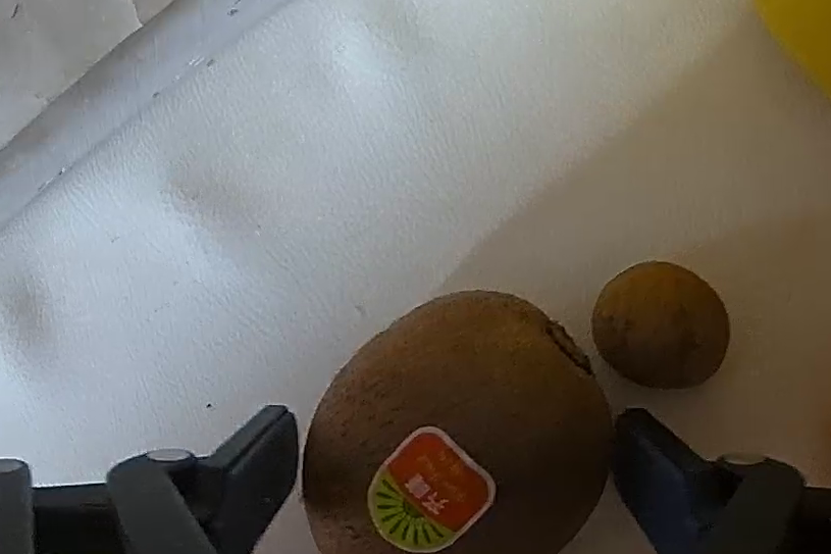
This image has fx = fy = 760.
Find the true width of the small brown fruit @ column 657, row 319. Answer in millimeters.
29 millimeters
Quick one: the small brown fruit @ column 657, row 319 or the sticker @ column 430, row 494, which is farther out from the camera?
the small brown fruit
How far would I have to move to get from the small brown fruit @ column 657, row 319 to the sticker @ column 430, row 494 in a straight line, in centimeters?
6.5 centimeters
